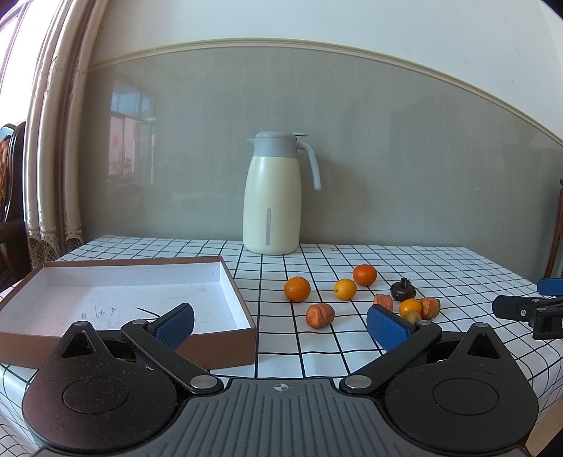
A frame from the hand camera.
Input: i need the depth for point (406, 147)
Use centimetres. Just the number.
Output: 67.0
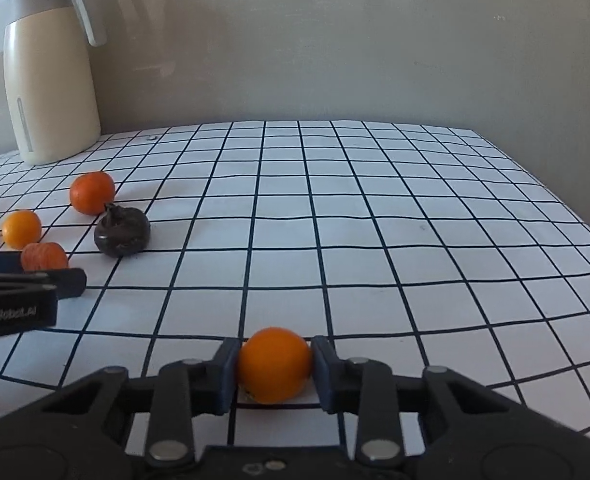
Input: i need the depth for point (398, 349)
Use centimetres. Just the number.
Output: 17.9
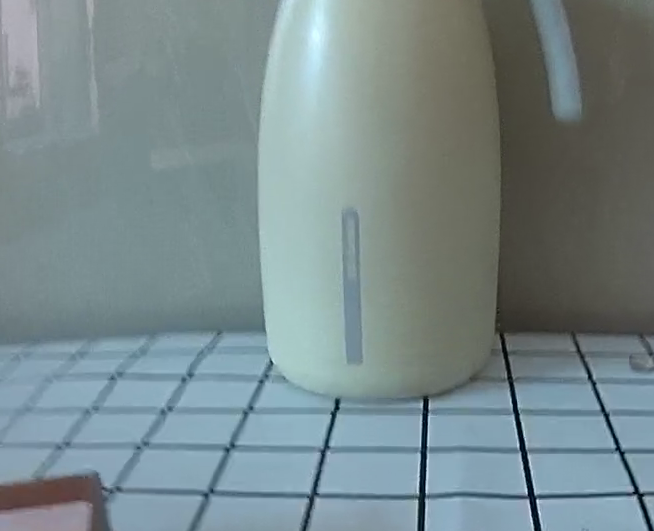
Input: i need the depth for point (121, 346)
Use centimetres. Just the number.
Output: 51.1
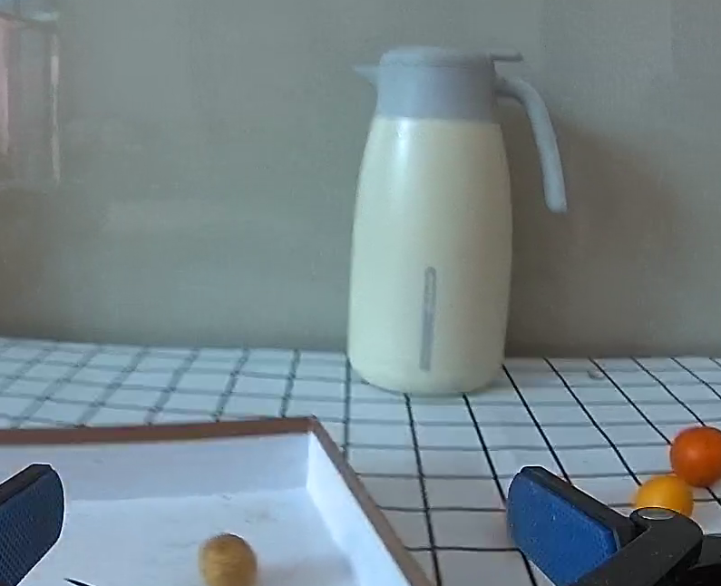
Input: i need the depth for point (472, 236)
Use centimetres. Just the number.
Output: 52.0
